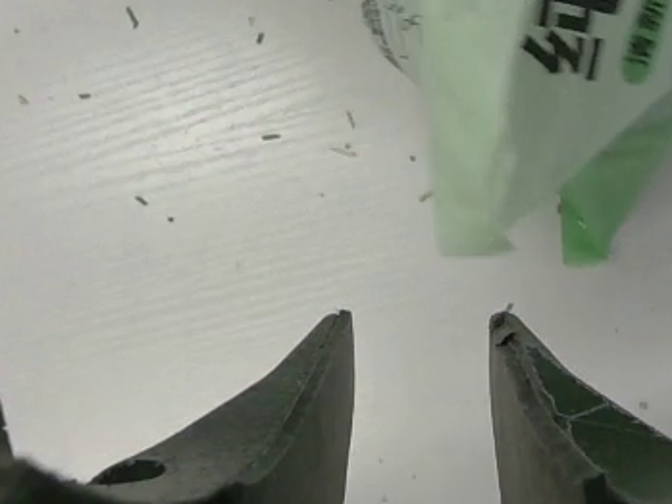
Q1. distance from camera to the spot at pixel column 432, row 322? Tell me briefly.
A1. I'd estimate 32.2 centimeters.

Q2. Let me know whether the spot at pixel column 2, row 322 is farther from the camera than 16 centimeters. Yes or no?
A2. Yes.

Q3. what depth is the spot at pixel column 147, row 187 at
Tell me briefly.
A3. Looks like 34.4 centimeters.

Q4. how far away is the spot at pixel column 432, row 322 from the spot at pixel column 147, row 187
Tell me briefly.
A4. Approximately 13.9 centimeters.

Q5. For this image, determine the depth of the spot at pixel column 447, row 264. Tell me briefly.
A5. Approximately 32.2 centimeters.

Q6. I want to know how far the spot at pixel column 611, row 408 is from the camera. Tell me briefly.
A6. Roughly 9.4 centimeters from the viewpoint.

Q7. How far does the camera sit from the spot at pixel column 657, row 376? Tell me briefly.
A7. 30.7 centimeters or so.

